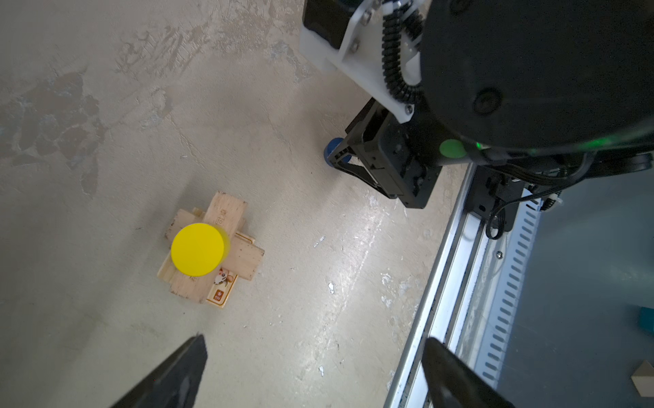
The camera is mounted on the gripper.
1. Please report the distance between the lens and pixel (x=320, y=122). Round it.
28cm
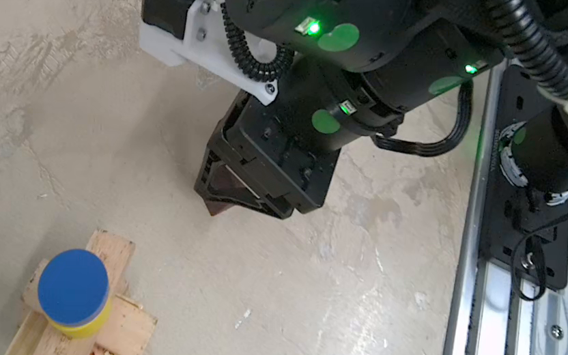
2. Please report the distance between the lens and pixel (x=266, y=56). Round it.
25cm
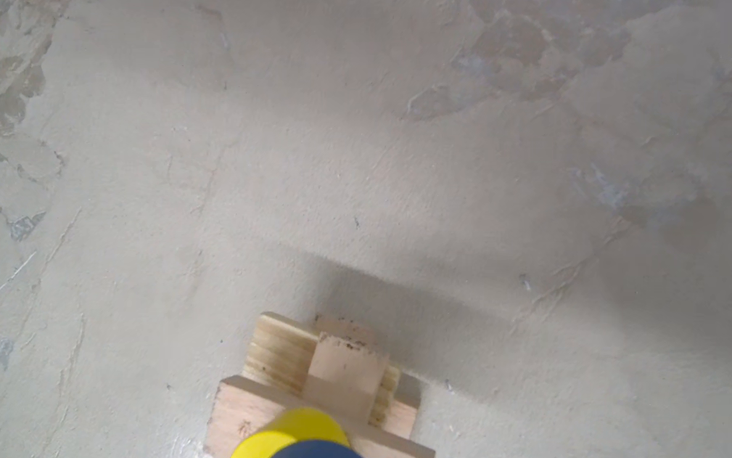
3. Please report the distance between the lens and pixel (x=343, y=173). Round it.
24cm
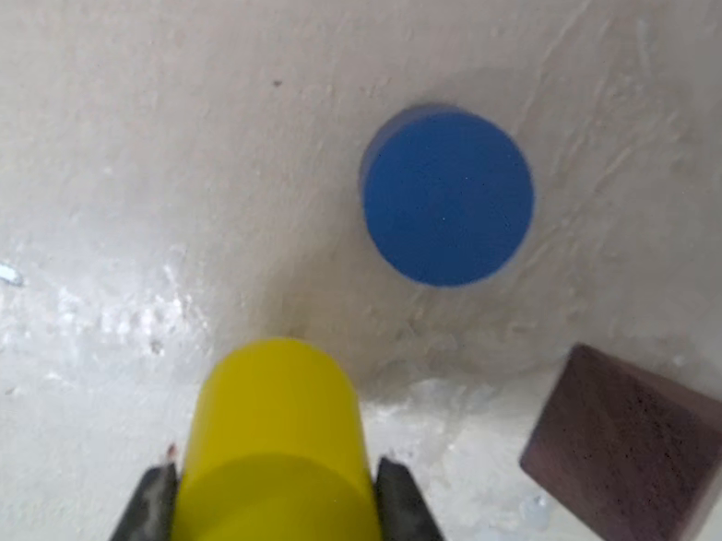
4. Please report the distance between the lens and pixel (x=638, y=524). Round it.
13cm
